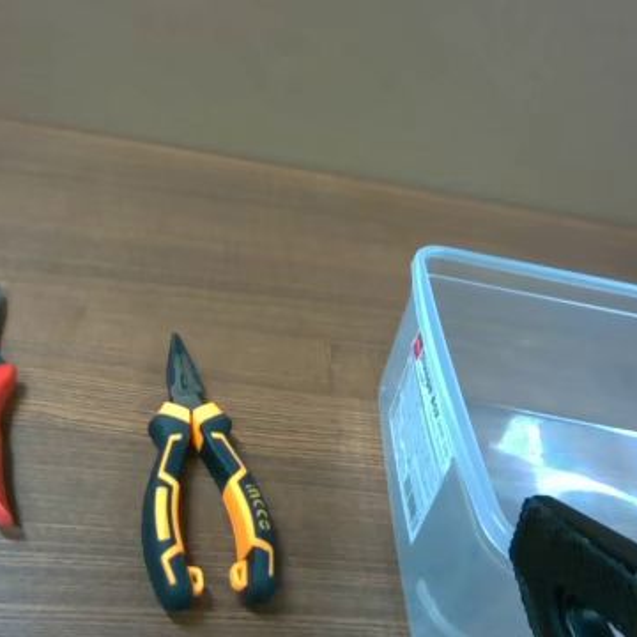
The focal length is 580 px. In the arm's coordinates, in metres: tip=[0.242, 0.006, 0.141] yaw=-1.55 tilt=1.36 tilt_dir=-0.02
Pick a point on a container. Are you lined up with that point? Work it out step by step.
Container: at (609, 395)
Spot straight below the gripper: below the picture
Gap right in the picture ≈ 0.248 m
Gap up in the picture ≈ 0.192 m
Picture right, in the arm's axes = (cos(yaw), sin(yaw)) = (cos(-1.55), sin(-1.55)) = (0.021, -1.000)
Picture up, in the arm's axes = (-sin(yaw), cos(yaw)) = (1.000, 0.021)
Move = gap right * picture right + gap up * picture up = 0.248 * (0.021, -1.000) + 0.192 * (1.000, 0.021) = (0.197, -0.244) m
New position = tip + move = (0.242, 0.006) + (0.197, -0.244) = (0.439, -0.238) m
Distance to move = sqrt(0.197^2 + (-0.244)^2) = 0.314 m
Lined up (within 0.02 m)? 0.314 >= 0.02, so no
